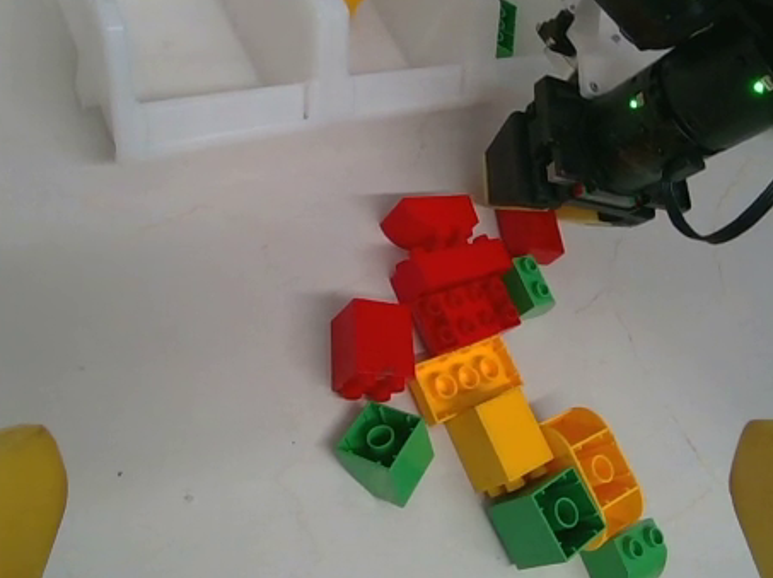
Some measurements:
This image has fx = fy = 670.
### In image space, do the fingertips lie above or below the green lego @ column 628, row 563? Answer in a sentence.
The fingertips appear above the green lego @ column 628, row 563 in the shot.

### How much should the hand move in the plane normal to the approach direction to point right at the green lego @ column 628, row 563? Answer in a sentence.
Move 4.6 in to the right and 8.8 in down.

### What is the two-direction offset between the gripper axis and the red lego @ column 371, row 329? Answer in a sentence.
The alignment correction needed for the red lego @ column 371, row 329 in the gripper's frame is 0.4 in to the left and 4.8 in down.

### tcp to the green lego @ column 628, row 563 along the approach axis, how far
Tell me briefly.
Looks like 5.8 in.

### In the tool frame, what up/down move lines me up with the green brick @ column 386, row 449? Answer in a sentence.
You'd move 6.3 in down.

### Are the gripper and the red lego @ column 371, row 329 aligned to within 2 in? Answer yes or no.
No.

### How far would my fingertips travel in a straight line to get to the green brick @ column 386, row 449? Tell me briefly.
Approximately 8.9 in.

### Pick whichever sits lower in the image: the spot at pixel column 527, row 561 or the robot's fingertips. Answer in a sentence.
The spot at pixel column 527, row 561 is lower in the image.

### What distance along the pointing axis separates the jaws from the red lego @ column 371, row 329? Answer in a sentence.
It's 7.8 in.

